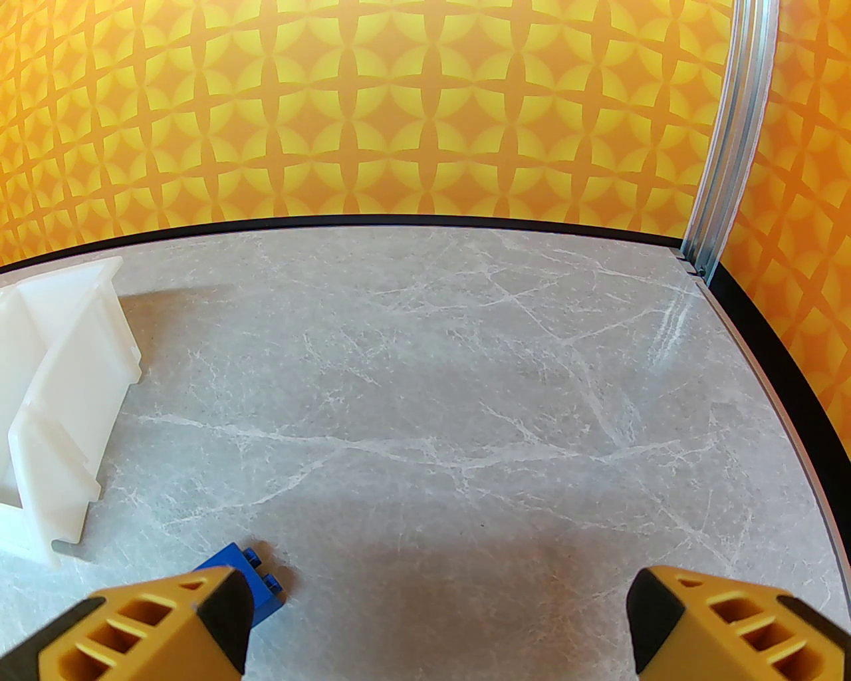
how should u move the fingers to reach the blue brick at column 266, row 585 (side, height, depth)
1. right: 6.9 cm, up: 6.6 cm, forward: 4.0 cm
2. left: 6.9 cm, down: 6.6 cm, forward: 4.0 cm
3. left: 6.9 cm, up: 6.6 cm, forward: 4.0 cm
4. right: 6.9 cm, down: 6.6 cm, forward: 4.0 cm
2. left: 6.9 cm, down: 6.6 cm, forward: 4.0 cm
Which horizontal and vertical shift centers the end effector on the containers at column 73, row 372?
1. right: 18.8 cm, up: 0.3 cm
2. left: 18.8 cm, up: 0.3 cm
2. left: 18.8 cm, up: 0.3 cm
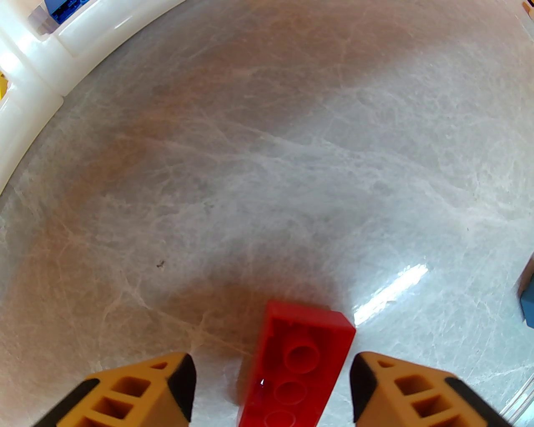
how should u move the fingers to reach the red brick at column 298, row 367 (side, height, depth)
right: 1.6 cm, down: 0.2 cm, back: 0.6 cm
